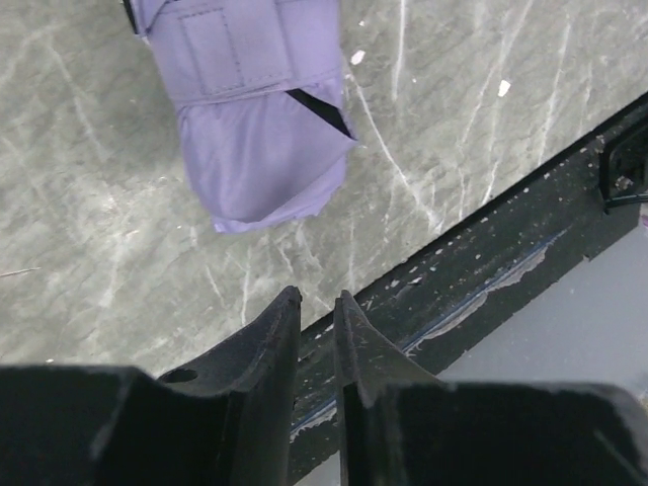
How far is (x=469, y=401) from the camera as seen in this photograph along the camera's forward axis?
3.3 cm

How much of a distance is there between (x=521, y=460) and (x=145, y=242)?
209 mm

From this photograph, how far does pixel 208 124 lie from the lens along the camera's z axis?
15.7 centimetres

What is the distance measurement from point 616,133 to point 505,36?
0.500 feet

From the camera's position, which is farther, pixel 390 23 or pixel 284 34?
pixel 390 23

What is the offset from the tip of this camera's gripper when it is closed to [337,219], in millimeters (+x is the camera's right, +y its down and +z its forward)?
(10, -32, 107)

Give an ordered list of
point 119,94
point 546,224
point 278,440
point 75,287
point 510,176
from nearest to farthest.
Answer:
point 278,440, point 119,94, point 75,287, point 510,176, point 546,224

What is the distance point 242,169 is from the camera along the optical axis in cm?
16.2

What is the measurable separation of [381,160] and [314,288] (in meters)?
0.087

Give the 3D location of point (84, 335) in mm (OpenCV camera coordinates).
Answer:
(-120, 46, 220)

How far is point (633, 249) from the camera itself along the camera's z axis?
1.390 feet

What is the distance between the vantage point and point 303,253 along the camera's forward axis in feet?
0.842

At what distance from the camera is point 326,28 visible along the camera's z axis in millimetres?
156

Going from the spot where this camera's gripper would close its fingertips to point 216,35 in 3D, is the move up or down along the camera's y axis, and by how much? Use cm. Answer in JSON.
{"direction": "up", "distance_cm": 8.5}

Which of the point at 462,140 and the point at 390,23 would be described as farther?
the point at 462,140

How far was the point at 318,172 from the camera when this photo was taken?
16.4 centimetres

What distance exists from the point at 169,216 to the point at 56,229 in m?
0.048

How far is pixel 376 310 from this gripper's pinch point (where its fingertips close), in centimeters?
16.0

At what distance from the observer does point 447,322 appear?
0.336 meters

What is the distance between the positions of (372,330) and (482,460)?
74mm

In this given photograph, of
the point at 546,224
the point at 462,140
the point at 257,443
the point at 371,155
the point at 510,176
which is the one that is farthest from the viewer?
the point at 546,224

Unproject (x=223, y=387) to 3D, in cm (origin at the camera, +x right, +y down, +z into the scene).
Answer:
(-1.6, 2.3, 6.9)

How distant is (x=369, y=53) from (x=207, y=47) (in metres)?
0.104

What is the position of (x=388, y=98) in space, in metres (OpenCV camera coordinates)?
(0.035, -0.078, 0.237)

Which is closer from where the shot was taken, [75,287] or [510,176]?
[75,287]

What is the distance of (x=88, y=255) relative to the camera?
205 mm

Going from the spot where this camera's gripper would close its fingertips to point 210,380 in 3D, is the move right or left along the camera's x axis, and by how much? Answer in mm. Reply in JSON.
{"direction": "left", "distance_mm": 17}
